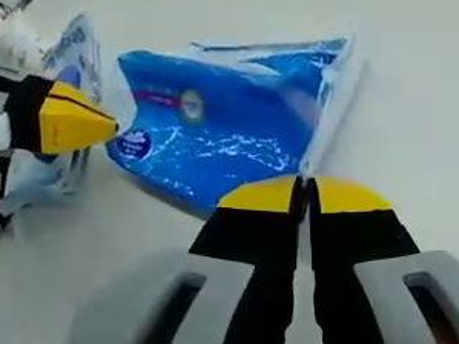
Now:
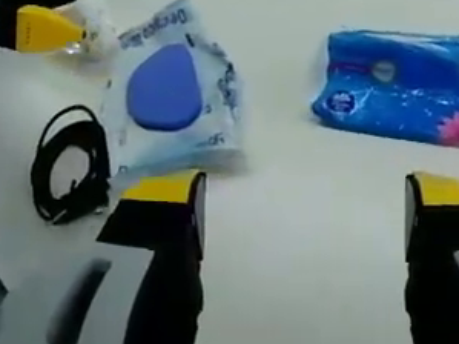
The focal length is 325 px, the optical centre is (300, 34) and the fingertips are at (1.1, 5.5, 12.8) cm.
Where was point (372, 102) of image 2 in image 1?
[172, 146]
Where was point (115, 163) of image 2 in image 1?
[7, 187]
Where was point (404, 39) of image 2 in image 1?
[225, 57]
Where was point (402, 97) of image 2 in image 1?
[208, 143]
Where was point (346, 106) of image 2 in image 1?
[138, 149]
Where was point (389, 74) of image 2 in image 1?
[196, 109]
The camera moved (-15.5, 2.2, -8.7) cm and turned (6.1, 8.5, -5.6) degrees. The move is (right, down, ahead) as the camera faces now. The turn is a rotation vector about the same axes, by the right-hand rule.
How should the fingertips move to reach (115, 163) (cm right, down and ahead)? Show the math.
Same point in image 1: (7, 187)
Lens distortion: too large to triangulate
Depth by eye ≈ 20.8 cm
Right of the camera ≈ -14.4 cm
Down from the camera ≈ 10.0 cm
Offset = (right, down, depth) − fingertips = (-14.4, 10.0, 20.8) − (1.1, 5.5, 12.8) = (-15.5, 4.5, 8.0) cm
If I closed now, would that point be between the fingertips? no
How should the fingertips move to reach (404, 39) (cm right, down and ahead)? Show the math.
Same point in image 1: (225, 57)
Lens distortion: small
Corrected for the turn = (225, 57) rotated by (-6.1, -8.5, 5.6) degrees = (167, 84)
Parallax in x = 167 − 404 = -237 px
Pixels from centre = 167 − 300 = -133 px
Depth = (focal length × move right − pixels from centre × move ahead) ÷ parallax = (325 × (-15.5) − (-133) × (-8.7)) ÷ (-237) = (-5037.5 − 1157.1) ÷ (-237) = -6194.6 ÷ (-237) = 26.1 cm
Right of the camera ≈ 8.7 cm
Down from the camera ≈ 0.4 cm
Offset = (right, down, depth) − fingertips = (8.7, 0.4, 26.1) − (1.1, 5.5, 12.8) = (7.6, -5.1, 13.3) cm
If I closed now, would that point be between the fingertips? no
